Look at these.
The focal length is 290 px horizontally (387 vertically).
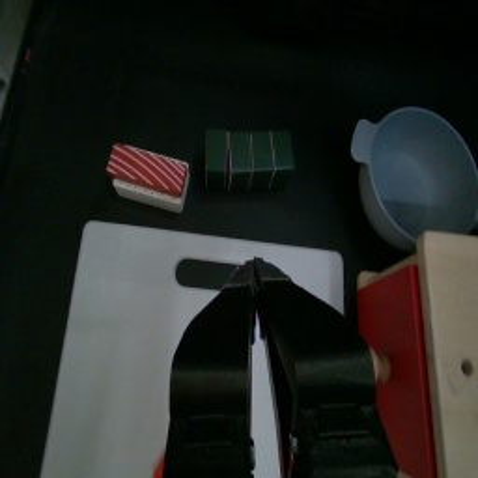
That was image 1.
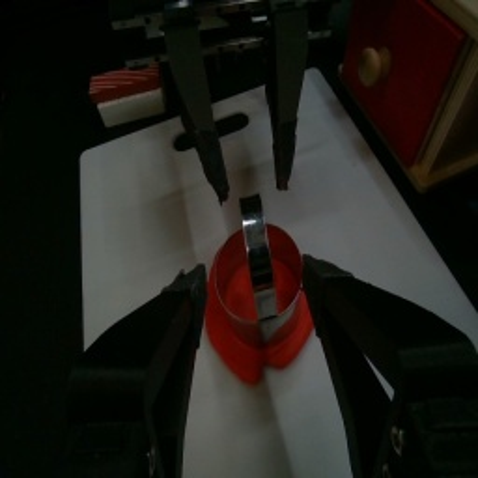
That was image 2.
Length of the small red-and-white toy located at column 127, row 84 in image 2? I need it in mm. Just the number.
69
